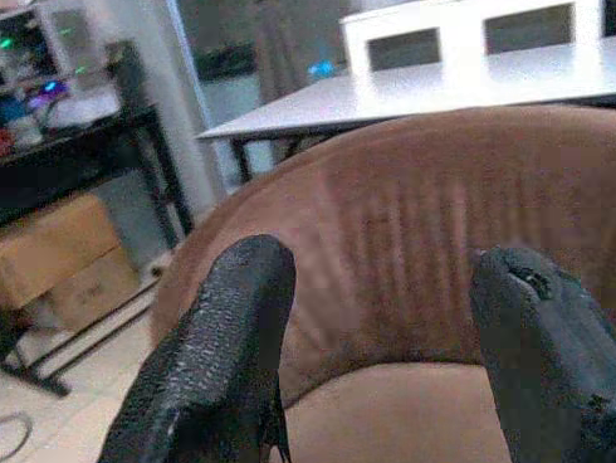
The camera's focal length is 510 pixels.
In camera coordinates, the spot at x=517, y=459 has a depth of 0.078 m.
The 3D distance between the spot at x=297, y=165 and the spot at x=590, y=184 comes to 0.434 m.
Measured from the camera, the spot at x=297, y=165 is 0.835 m away.
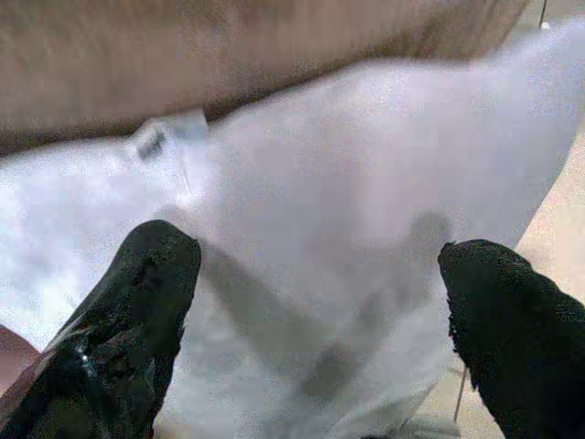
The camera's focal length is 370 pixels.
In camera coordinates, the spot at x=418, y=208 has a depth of 0.143 m.
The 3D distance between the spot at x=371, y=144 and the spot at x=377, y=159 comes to 0.006 m.
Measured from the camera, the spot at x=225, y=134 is 0.129 m away.
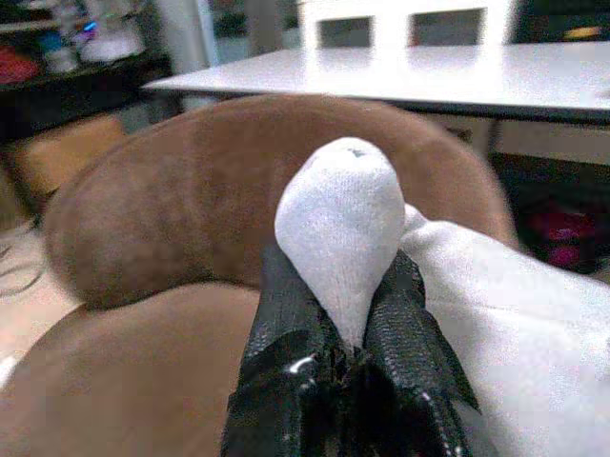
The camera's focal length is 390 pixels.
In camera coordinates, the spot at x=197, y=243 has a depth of 0.795 m.
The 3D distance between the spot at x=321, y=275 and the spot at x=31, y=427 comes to 0.692 m.
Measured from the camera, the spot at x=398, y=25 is 1.226 m away.
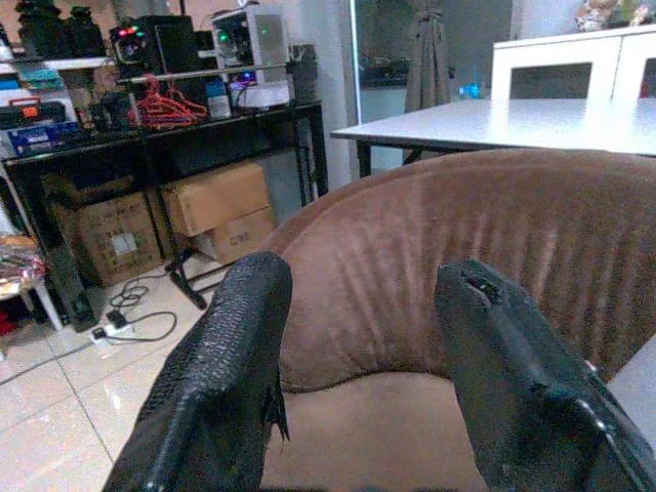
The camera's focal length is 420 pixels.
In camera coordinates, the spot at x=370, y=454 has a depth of 0.554 m.
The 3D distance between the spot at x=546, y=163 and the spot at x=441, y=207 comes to 0.166 m.
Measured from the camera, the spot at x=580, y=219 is 0.559 m away.
